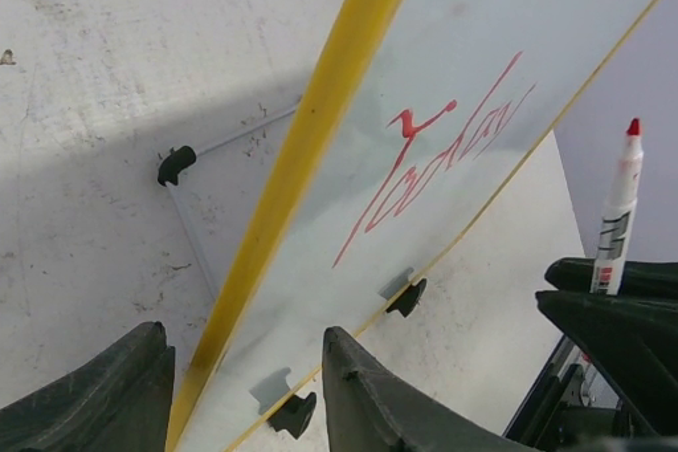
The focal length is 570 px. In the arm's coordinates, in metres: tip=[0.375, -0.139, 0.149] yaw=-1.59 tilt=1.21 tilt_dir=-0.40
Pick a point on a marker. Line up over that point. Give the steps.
Marker: pixel (619, 211)
Where the gripper would land: (29, 345)
Gap right in the image ≈ 0.133 m
Gap up in the image ≈ 0.049 m
Image right, in the arm's axes = (cos(yaw), sin(yaw)) = (cos(-1.59), sin(-1.59)) = (-0.019, -1.000)
Image up, in the arm's axes = (-sin(yaw), cos(yaw)) = (1.000, -0.019)
Move = gap right × image right + gap up × image up = 0.133 × (-0.019, -1.000) + 0.049 × (1.000, -0.019) = (0.046, -0.134) m
Goal = tip + move = (0.375, -0.139) + (0.046, -0.134) = (0.421, -0.273) m
Distance to move = √(0.046² + (-0.134)²) = 0.142 m
Lined up to begin with (within 0.02 m)? 0.142 ≥ 0.02, so no
